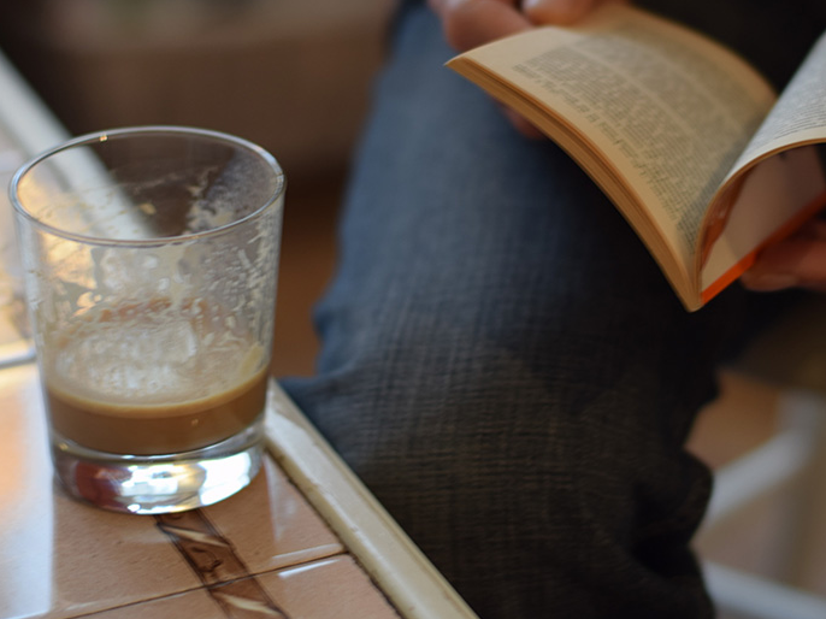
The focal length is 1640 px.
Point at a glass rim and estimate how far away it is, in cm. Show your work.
Location: (141, 133)
Endpoints: (9, 193), (283, 174)
Span in the image = √((283 - 9)² + (193 - 174)²) = 275 px
Real span ≈ 7.8 cm
Distance = focal length · real span / span in the image = 1640 · 7.8 / 275 = 46.5 cm
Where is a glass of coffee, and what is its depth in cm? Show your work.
Location: (151, 311)
Endpoints: (147, 130), (154, 513)
Span in the image = √((154 - 147)² + (513 - 130)²) = 383 px
Real span ≈ 10.6 cm
Distance = focal length · real span / span in the image = 1640 · 10.6 / 383 = 45.4 cm
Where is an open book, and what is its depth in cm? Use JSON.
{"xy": [715, 121], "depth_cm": 55.6}
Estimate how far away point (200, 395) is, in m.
0.449
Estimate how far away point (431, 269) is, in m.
0.581
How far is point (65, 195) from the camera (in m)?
0.467
